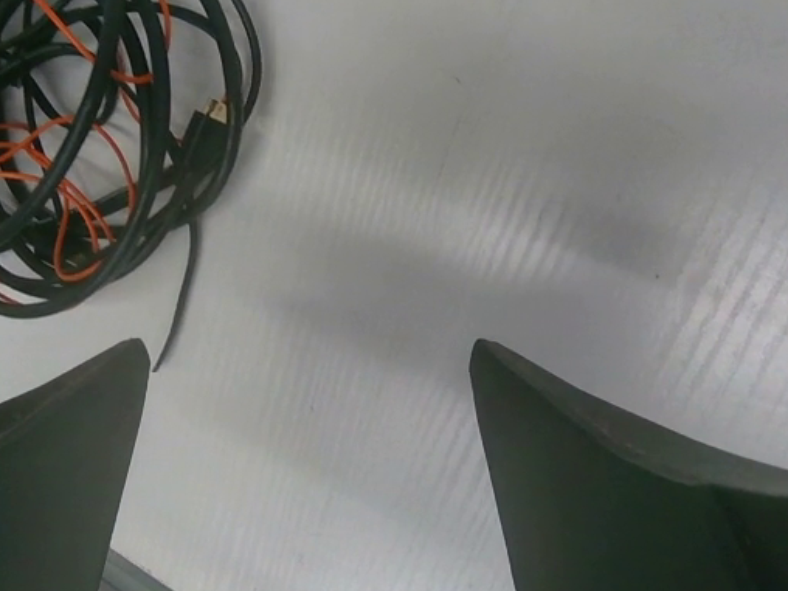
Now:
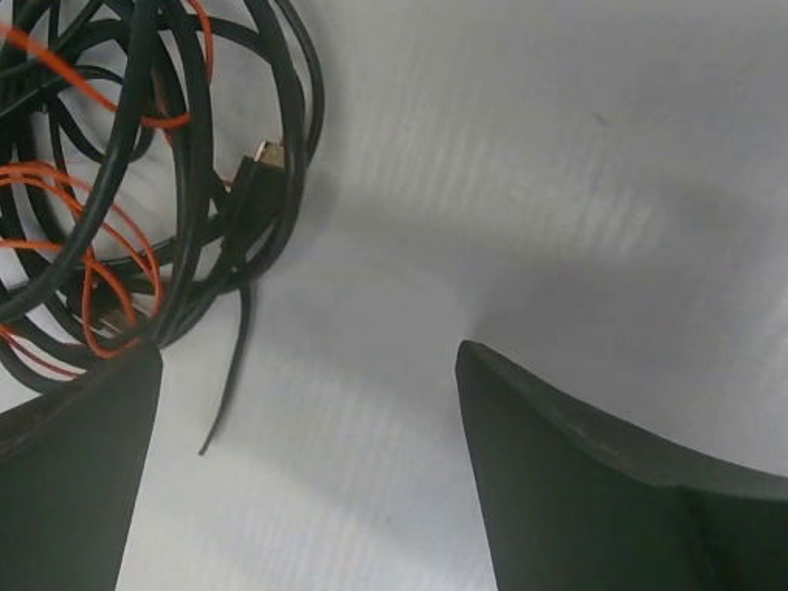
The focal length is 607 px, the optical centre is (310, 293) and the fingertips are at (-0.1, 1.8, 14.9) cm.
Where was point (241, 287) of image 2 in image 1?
[189, 221]
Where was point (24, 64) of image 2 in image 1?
[0, 44]
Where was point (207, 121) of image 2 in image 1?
[165, 84]
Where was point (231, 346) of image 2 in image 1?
[181, 276]
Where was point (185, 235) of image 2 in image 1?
[143, 182]
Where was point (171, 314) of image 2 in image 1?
[126, 248]
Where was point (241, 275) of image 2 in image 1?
[190, 211]
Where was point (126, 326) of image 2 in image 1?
[88, 257]
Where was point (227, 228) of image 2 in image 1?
[178, 173]
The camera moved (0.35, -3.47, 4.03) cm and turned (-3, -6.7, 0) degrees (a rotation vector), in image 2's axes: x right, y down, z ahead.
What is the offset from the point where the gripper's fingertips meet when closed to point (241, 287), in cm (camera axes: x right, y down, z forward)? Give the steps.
Same point in image 1: (189, 221)
Lens distortion: small
Corrected for the turn = (189, 221) rotated by (3, 6.7, 0) degrees = (261, 190)
Parallax in y = 190 - 287 = -97 px
Pixels from centre = 190 - 293 = -103 px
Depth = (focal length * move down - pixels from centre * move ahead) / parallax = (607 * (-3.47) - (-103) * 4.03) / (-97) = (-2106.29 - (-415.09)) / (-97) = -1691.2 / (-97) = 17.4 cm
Right of the camera = (x - centre x) * depth / focal length = (241 - 310) * 17.4 / 607 = -2.0 cm
Down from the camera = (y - centre y) * depth / focal length = (287 - 293) * 17.4 / 607 = -0.2 cm
Offset = (right, down, depth) - fingertips = (-2.0, -0.2, 17.4) - (-0.1, 1.8, 14.9) = (-1.9, -2.0, 2.5) cm
Between the fingers? no
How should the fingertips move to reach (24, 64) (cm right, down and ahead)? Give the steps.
Same point in image 1: (0, 44)
Lens distortion: small
Corrected for the turn = (0, 44) rotated by (3, 6.7, 0) degrees = (79, 20)
Parallax in x = 79 - 24 = 55 px
Pixels from centre = 79 - 310 = -231 px
Depth = (focal length * move right - pixels from centre * move ahead) / parallax = (607 * 0.35 - (-231) * 4.03) / 55 = (212.45 - (-930.93)) / 55 = 1143.38 / 55 = 20.8 cm
Right of the camera ~ -9.9 cm
Down from the camera ~ -7.9 cm
Offset = (right, down, depth) - fingertips = (-9.9, -7.9, 20.8) - (-0.1, 1.8, 14.9) = (-9.8, -9.7, 5.9) cm
Between the fingers? no
